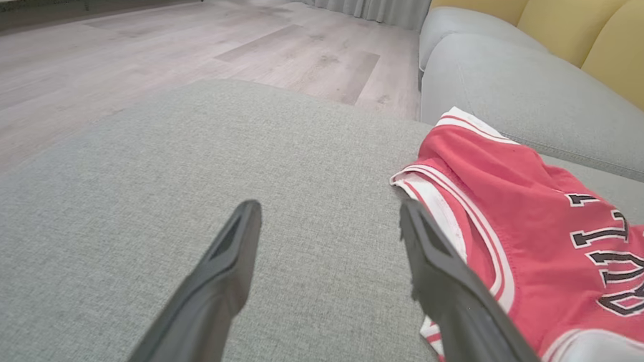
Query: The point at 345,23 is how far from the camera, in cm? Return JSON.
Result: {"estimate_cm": 306.7}
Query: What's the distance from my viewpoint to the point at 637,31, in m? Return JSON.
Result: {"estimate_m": 1.117}
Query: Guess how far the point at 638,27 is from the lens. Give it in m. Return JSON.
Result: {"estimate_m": 1.125}
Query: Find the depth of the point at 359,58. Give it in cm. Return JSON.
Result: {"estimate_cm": 215.5}
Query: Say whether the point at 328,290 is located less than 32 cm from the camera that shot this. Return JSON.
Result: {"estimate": true}
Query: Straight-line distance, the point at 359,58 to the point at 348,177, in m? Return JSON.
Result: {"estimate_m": 2.001}
